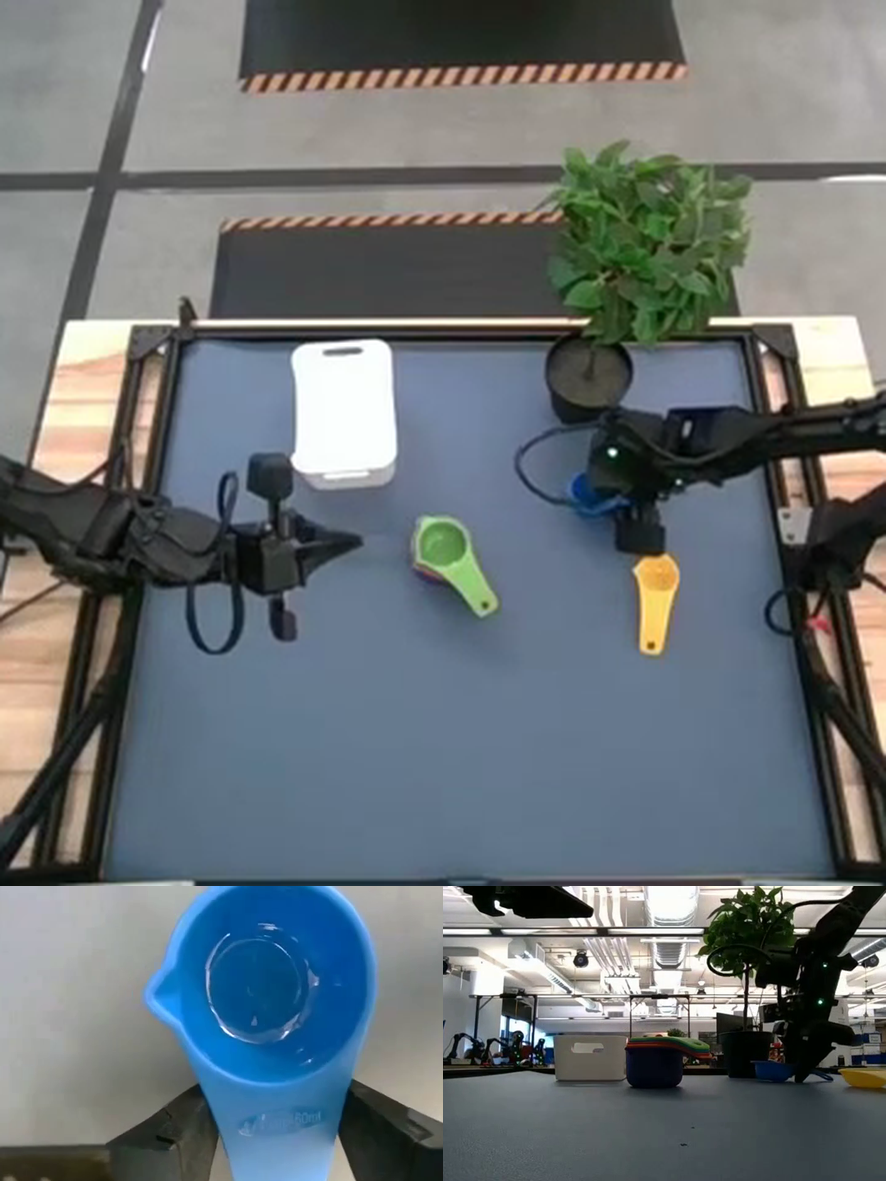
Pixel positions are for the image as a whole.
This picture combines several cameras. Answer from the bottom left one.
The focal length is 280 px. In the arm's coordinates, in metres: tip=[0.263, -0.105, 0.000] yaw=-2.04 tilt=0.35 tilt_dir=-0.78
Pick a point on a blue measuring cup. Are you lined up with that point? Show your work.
Blue measuring cup: pixel (258, 998)
Going straight down, the gripper lands at: (283, 1088)
Offset right in the image ≈ -0.010 m
Offset up in the image ≈ 0.034 m
Image right, in the arm's axes = (cos(yaw), sin(yaw)) = (cos(-2.04), sin(-2.04)) = (-0.452, -0.892)
Image up, in the arm's axes = (-sin(yaw), cos(yaw)) = (0.892, -0.452)
Move = offset right · image right + offset up · image up = -0.010 · (-0.452, -0.892) + 0.034 · (0.892, -0.452) = (0.035, -0.006) m
Target = tip + move = (0.263, -0.105) + (0.035, -0.006) = (0.298, -0.111) m
Distance to move = √(0.035² + (-0.006)²) = 0.036 m
Lined up (within 0.02 m)? 0.036 ≥ 0.02, so no
